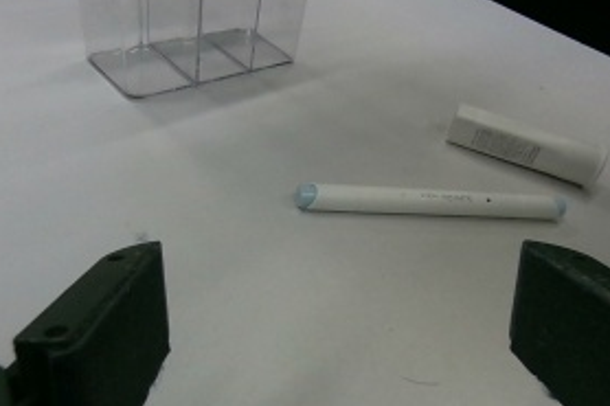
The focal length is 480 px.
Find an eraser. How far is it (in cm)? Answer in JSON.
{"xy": [527, 143], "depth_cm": 28.0}
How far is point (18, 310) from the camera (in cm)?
16.3
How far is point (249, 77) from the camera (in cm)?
31.1
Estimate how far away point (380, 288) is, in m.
0.203
